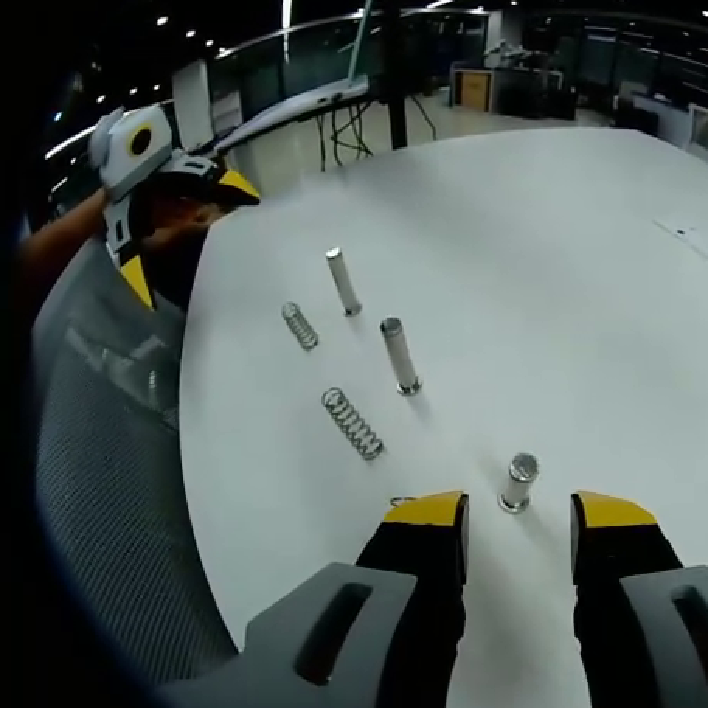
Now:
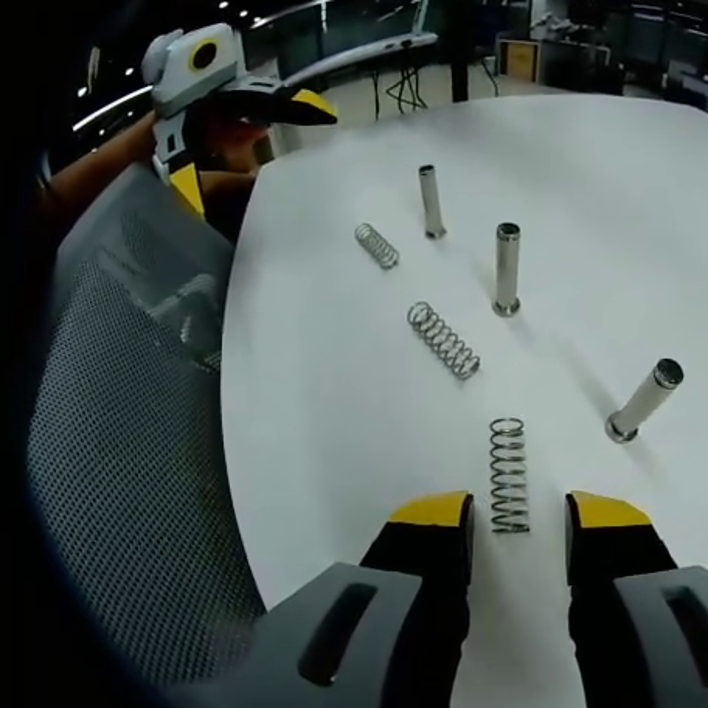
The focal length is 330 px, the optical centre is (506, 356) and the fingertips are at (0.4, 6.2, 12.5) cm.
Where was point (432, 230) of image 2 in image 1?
[349, 307]
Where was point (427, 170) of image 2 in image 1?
[335, 256]
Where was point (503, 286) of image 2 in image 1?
[400, 372]
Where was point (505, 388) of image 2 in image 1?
[406, 467]
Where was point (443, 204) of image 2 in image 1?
[356, 282]
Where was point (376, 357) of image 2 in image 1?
[299, 437]
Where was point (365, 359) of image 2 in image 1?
[290, 438]
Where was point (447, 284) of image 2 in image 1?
[359, 364]
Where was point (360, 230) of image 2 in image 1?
[287, 308]
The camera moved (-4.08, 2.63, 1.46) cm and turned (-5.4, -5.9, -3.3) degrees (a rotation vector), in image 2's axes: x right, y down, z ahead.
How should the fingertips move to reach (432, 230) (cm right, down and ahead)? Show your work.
In image 1: (349, 307)
Lens distortion: too large to triangulate
Depth by eye ~ 23.2 cm
Right of the camera ~ -5.6 cm
Down from the camera ~ -9.5 cm
From the fingertips = (right, down, depth) - fingertips = (-5.6, -9.5, 23.2) - (0.4, 6.2, 12.5) = (-6.0, -15.7, 10.7) cm
If I closed now, would that point be between the fingertips? no
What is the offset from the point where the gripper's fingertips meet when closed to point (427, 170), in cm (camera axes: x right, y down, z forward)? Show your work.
In image 1: (335, 256)
Lens distortion: too large to triangulate
Depth by eye ~ 19.1 cm
Right of the camera ~ -5.3 cm
Down from the camera ~ -12.4 cm
From the fingertips = (right, down, depth) - fingertips = (-5.3, -12.4, 19.1) - (0.4, 6.2, 12.5) = (-5.7, -18.6, 6.6) cm
If I closed now, would that point be between the fingertips? no
